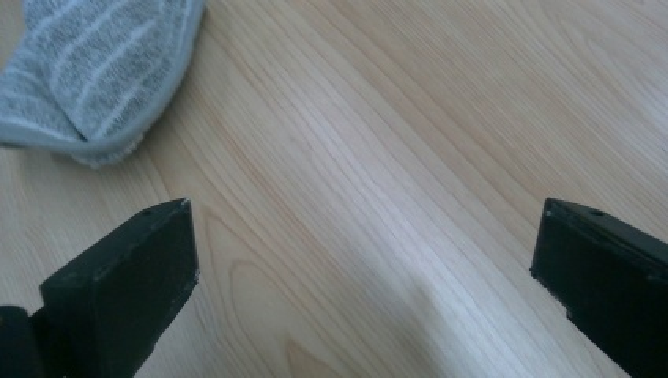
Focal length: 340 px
[request] Tell me the distance between the camera and the point at (312,352).
[reply] Around 14.2cm.
[request] quick q: the point at (21,65) under 12cm from the cam?
[reply] No.
[request] What distance separates the point at (448,249) from the camera?
[reply] Around 15.7cm.
[request] Say the depth of the point at (213,49).
[reply] Around 20.4cm.
[request] Estimate the true distance between the point at (448,249) and the point at (213,49).
[reply] Around 17.3cm.
[request] What's the distance from my viewpoint to the point at (114,151)?
[reply] Around 15.1cm.
[request] how far apart the point at (312,352) and the point at (410,48)
[reply] Around 17.1cm.
